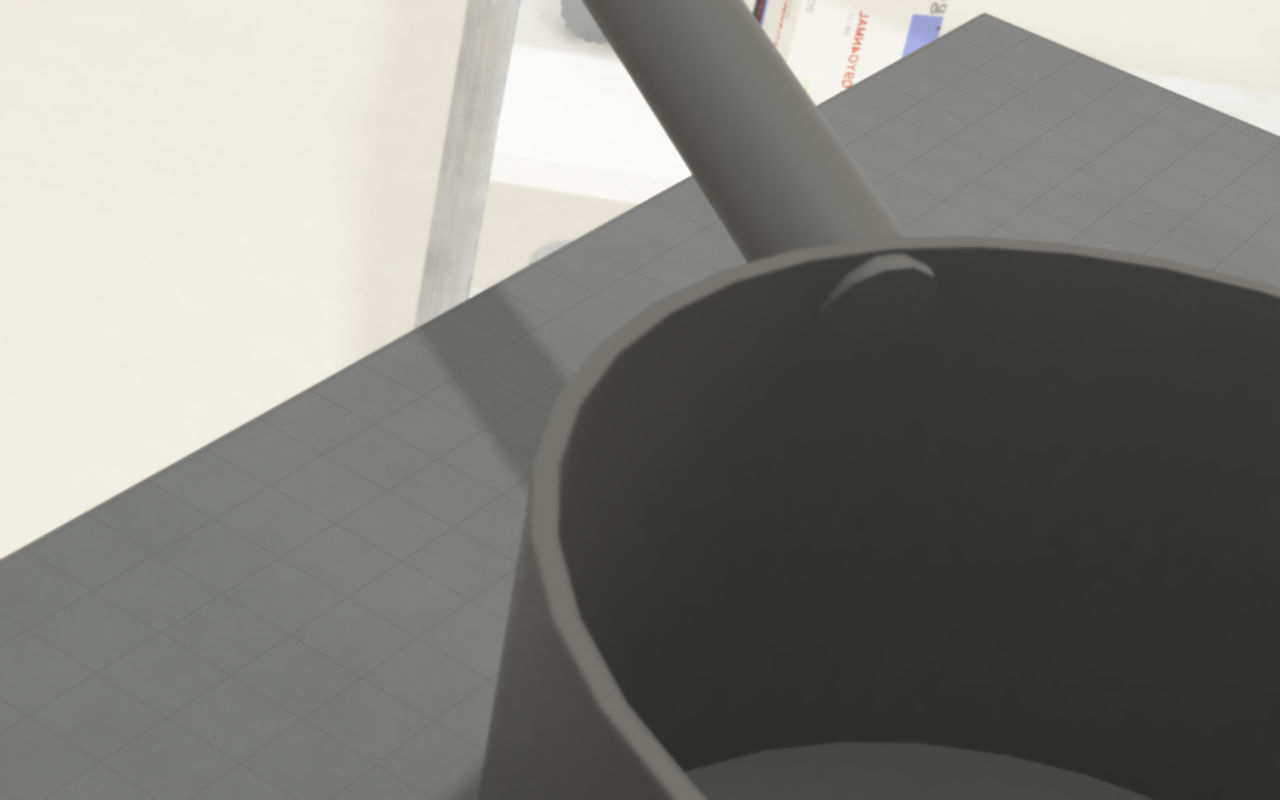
**hey which is further back, the spot at pixel column 662, row 290 or the spot at pixel column 910, row 712**
the spot at pixel column 662, row 290

**Does the spot at pixel column 1062, row 554 appear deeper in the image than the spot at pixel column 555, row 757? (yes/no)**
yes

**If I'm looking through this camera, how far away is the spot at pixel column 701, row 655?**
38.5 centimeters

**Let me know the depth of the spot at pixel column 769, row 211.**
37.1 centimeters

